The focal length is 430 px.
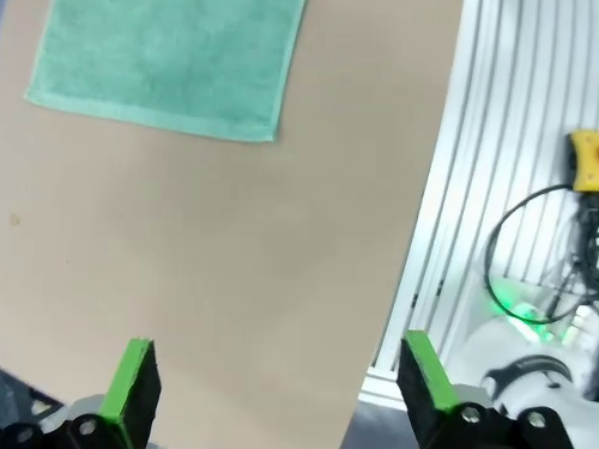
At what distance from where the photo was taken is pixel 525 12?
0.51 metres

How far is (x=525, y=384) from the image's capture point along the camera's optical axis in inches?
16.51

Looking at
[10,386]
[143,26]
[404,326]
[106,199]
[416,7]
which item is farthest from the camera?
[10,386]

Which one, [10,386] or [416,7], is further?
[10,386]

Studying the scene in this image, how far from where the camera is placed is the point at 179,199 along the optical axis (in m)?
0.47

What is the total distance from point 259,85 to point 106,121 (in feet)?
0.62

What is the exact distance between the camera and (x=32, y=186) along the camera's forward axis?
0.50m

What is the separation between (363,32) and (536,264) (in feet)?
1.31

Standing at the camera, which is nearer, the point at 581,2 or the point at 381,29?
the point at 381,29

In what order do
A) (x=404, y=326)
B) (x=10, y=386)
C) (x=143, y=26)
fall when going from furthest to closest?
(x=10, y=386) > (x=404, y=326) > (x=143, y=26)

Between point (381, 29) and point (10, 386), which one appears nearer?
point (381, 29)

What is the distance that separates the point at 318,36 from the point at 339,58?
3.3cm

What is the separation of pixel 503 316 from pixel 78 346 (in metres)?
0.59

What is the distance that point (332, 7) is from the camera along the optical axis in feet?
1.36

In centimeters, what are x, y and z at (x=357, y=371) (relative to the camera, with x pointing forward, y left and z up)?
(47.3, -6.7, -16.7)

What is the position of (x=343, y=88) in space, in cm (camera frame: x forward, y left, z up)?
(42.9, -4.5, 13.9)

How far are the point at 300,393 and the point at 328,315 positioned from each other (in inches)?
4.17

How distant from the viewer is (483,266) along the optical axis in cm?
57.5

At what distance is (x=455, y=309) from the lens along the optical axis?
0.59 meters

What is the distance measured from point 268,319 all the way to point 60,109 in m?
0.36

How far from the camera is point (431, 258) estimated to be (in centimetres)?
58.6

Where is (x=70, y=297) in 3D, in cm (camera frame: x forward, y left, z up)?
(51.3, 30.1, -9.6)

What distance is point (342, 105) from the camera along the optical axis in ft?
1.42
